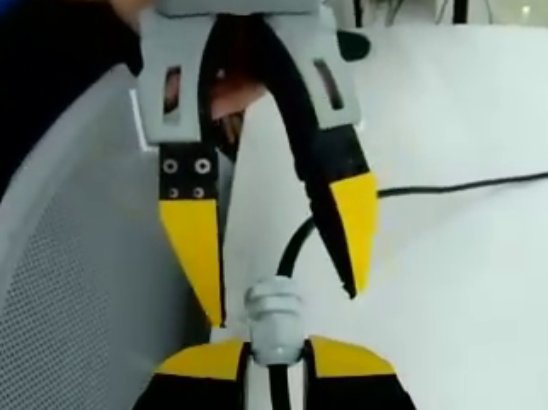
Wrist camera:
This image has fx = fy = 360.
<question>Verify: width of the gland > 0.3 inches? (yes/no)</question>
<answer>yes</answer>
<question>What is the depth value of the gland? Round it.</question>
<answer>about 5 inches</answer>
